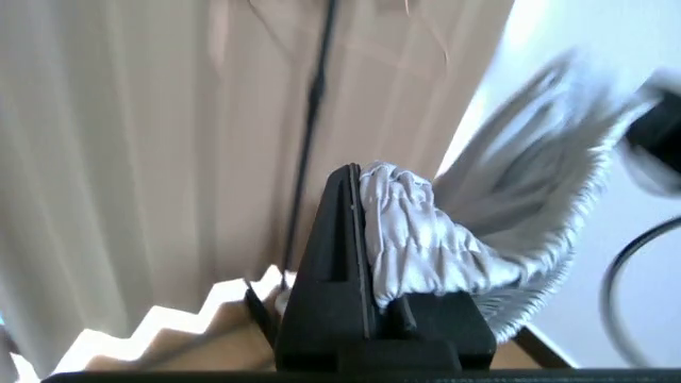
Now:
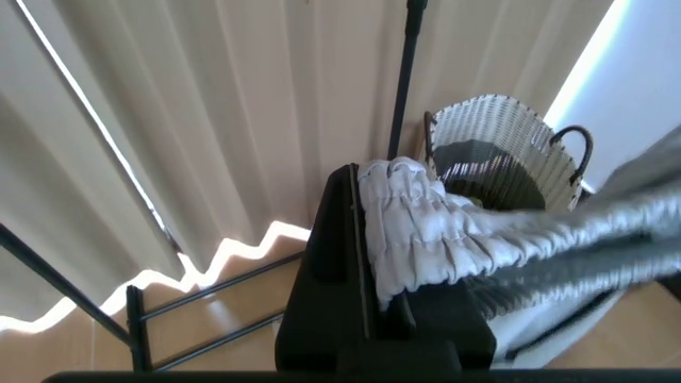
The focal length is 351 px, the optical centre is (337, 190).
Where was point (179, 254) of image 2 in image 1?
[12, 355]
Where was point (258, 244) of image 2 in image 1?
[130, 334]
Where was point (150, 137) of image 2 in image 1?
[2, 202]
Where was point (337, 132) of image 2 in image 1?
[236, 208]
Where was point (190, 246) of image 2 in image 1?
[34, 342]
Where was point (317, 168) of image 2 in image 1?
[211, 246]
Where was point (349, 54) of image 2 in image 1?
[252, 134]
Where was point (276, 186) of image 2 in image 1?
[161, 265]
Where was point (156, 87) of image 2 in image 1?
[24, 145]
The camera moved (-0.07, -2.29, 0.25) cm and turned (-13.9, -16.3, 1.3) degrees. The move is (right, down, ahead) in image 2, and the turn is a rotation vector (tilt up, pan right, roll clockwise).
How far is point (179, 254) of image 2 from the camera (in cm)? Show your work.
Match in image 1: (12, 355)
Lens distortion: small
Corrected for the turn = (12, 355) rotated by (13.9, 16.3, -1.3) degrees = (179, 245)
Parallax in y = 245 - 254 = -9 px, too small to triangulate
Depth by eye: about 101.7 cm
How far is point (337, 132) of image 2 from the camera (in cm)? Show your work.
Match in image 1: (236, 208)
Lens distortion: small
Corrected for the turn = (236, 208) rotated by (13.9, 16.3, -1.3) degrees = (338, 124)
Parallax in y = 124 - 132 = -8 px, too small to triangulate
Depth by eye: about 99.5 cm
